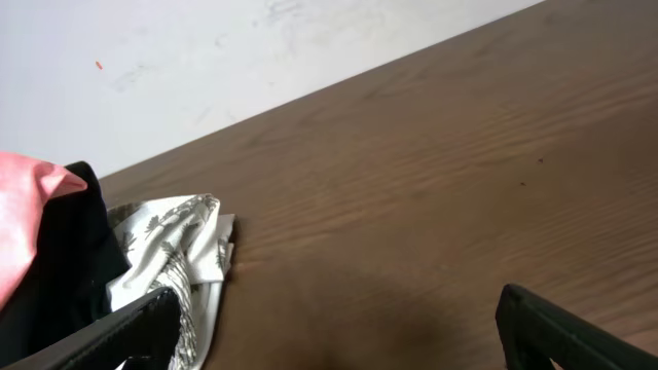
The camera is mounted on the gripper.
(1) dist the surface at 111,161 to the surface at 71,36? Tell me briefly.
Solution: Looks like 20.9 cm.
(2) Which is more close to camera, the surface at 71,36 or the surface at 502,154? Tell me briefly.
Solution: Closer: the surface at 502,154
(3) the surface at 111,161 further than 85 cm from cam
(yes/no)
Solution: No.
(4) Is the surface at 511,220 in front of the surface at 115,124, as seen from the camera? (yes/no)
Solution: Yes.
(5) Let me know whether the surface at 465,158 is farther from the camera than 19 cm. (yes/no)
Solution: Yes.
